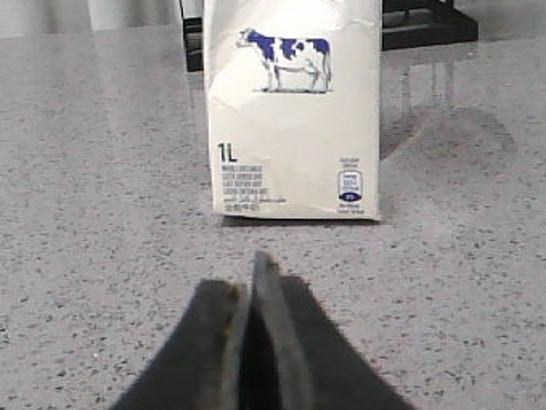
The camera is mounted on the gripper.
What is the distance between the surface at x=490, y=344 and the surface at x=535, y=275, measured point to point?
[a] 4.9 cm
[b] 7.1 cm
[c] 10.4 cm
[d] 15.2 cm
[a]
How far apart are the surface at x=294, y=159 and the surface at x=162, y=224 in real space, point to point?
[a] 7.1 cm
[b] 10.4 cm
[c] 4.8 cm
[a]
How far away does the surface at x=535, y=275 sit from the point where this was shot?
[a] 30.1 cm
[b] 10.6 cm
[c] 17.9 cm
[a]
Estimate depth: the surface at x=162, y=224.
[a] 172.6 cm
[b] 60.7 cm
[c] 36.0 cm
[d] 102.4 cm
[c]
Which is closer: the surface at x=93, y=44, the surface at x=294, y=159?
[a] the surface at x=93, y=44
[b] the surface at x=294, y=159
[b]
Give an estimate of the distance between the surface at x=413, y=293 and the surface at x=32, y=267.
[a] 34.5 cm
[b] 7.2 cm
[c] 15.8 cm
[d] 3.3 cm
[c]
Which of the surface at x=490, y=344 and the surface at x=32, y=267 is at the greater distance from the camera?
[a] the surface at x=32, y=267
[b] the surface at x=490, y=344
[a]
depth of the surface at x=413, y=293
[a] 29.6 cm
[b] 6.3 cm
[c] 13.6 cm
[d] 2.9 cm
[a]
